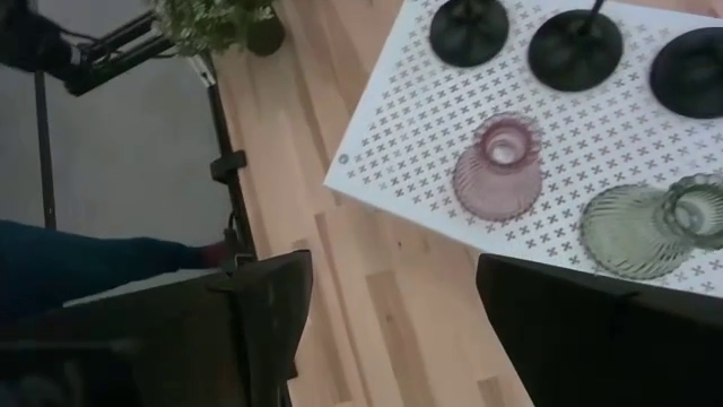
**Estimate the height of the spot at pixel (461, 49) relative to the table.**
Its height is 0.168m.

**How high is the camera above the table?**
The camera is at 0.466m.

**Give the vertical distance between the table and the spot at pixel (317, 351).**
It's 0.000m up.

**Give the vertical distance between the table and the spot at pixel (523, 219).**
It's 0.156m up.

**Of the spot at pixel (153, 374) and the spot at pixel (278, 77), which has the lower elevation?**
It's the spot at pixel (278, 77).

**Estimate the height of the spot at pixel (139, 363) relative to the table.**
It's 0.432m up.

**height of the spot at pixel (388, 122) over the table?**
It's 0.155m up.

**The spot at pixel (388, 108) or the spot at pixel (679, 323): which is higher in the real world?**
The spot at pixel (679, 323) is higher.

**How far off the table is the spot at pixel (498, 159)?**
It's 0.241m up.

